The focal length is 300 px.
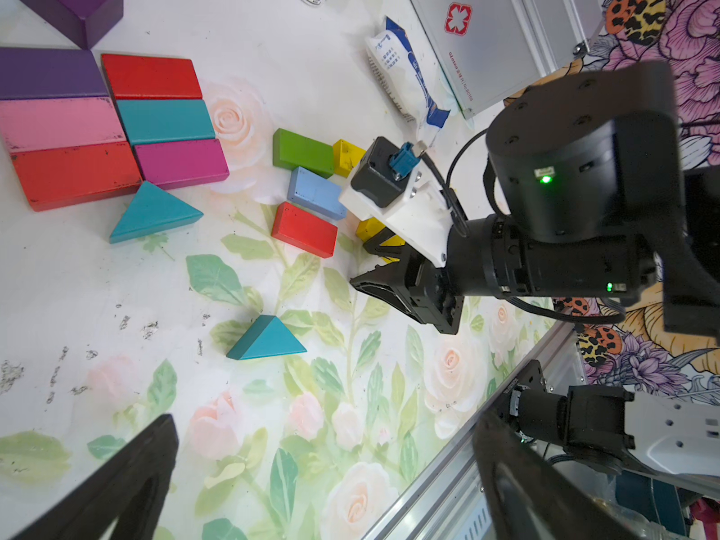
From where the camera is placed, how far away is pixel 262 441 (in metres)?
0.242

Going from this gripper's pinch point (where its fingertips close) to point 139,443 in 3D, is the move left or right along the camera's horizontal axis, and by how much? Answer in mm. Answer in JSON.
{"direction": "left", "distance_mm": 48}

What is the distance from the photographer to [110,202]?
189 millimetres

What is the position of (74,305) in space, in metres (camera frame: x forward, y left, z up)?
(0.173, 0.179, -0.021)

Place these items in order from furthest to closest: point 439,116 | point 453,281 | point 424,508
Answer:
point 439,116 → point 424,508 → point 453,281

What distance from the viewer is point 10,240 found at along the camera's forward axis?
156 mm

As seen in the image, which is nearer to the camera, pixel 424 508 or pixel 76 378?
pixel 76 378

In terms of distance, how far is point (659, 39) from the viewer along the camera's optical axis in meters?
0.518

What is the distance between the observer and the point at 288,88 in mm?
294

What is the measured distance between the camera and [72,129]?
0.554 feet

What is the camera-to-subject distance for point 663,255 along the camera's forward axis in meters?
0.166

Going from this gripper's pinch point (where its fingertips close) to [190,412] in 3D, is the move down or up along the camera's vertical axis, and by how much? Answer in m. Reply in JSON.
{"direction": "down", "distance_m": 0.049}

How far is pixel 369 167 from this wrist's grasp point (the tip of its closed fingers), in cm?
14.9

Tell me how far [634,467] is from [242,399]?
1.440 ft

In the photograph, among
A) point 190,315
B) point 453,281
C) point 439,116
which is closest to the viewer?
point 190,315

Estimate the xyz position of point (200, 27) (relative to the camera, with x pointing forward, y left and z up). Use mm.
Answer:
(242, 137, 196)

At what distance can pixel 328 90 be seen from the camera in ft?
1.077

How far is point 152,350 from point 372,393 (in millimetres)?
210

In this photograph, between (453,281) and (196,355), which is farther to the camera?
(453,281)

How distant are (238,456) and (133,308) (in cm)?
13.0

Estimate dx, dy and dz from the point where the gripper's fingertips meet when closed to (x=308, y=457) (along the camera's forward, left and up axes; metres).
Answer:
(0.172, 0.037, -0.107)

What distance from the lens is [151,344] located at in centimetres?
19.8

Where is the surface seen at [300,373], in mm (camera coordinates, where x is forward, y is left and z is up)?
(271, 55, -87)

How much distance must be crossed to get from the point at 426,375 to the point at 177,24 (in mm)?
413

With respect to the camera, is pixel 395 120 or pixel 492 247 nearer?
pixel 492 247

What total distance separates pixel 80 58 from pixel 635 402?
59.2 centimetres

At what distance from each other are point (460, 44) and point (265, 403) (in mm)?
512
